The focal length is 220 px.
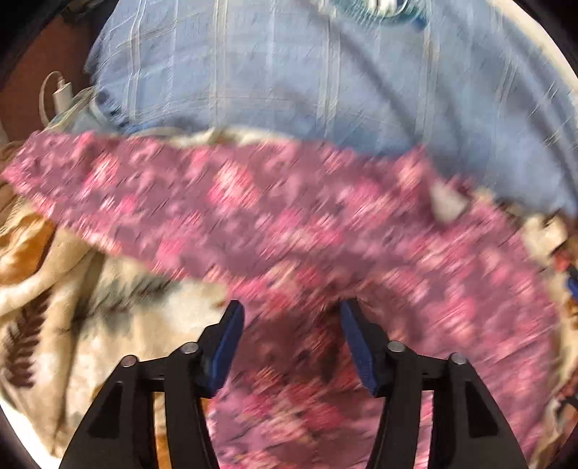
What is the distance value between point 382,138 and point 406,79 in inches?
3.74

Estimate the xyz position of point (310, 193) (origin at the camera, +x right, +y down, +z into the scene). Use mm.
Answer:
(23, -57, 247)

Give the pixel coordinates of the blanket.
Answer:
[108,325]

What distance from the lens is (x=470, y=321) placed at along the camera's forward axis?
0.17m

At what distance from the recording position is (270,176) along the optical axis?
0.25 meters

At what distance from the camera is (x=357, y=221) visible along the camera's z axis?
9.09 inches

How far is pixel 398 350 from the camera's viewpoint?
71mm

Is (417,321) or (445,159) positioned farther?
(445,159)

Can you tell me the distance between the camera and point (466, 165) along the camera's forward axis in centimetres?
23.9

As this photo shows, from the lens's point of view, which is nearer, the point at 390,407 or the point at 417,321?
the point at 390,407

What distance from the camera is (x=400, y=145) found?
9.32 inches

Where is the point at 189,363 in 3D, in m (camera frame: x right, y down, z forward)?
(-0.037, 0.043, 0.066)

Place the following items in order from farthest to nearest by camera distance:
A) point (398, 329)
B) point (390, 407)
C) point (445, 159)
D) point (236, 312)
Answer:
point (445, 159) > point (398, 329) > point (236, 312) > point (390, 407)

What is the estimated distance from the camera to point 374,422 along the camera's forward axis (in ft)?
0.38

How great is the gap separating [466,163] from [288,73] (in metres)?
0.28

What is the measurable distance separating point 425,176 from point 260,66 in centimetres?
25.0

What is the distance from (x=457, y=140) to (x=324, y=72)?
0.671 ft

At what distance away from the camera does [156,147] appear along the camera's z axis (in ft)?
0.75
